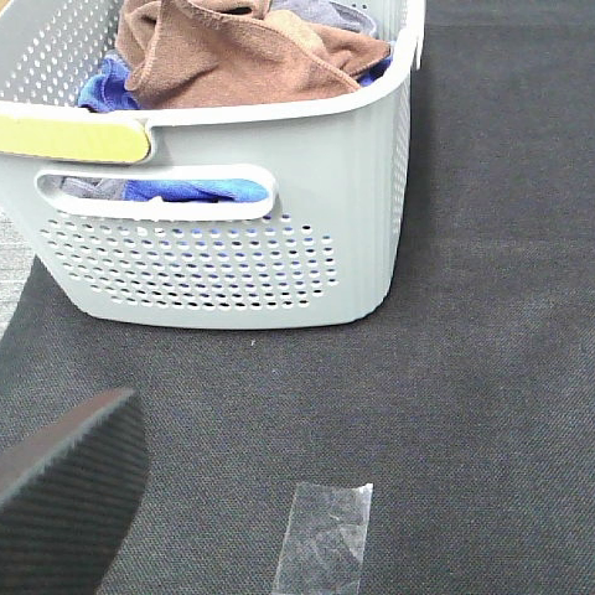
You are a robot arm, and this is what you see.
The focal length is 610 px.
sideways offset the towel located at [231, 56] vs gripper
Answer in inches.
left 4.4
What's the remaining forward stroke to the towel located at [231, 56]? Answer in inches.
15.2
